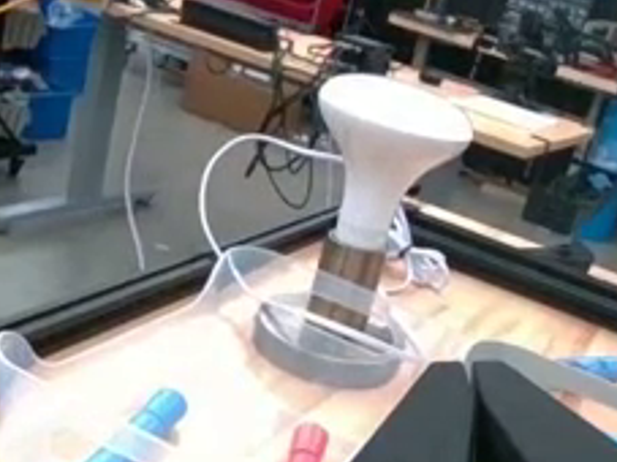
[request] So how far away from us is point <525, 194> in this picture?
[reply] 254.2 cm
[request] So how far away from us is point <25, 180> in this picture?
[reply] 335.1 cm
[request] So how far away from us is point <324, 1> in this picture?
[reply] 464.2 cm
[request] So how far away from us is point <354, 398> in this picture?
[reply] 52.7 cm
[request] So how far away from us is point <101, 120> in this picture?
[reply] 310.5 cm
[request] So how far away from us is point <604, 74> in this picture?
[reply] 363.8 cm
